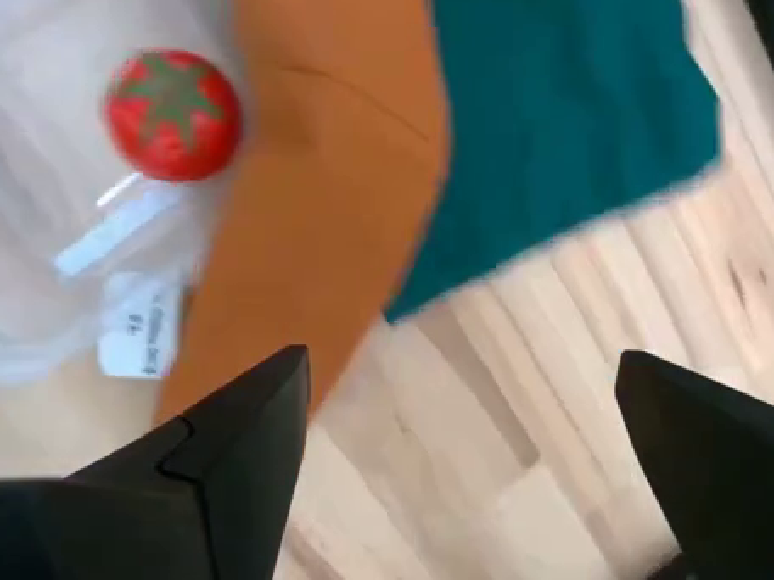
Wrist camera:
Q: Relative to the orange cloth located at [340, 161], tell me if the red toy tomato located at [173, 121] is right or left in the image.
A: left
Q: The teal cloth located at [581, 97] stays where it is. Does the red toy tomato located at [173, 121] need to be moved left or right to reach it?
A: right
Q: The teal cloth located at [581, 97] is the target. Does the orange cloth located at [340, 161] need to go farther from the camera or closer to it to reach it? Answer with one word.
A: farther
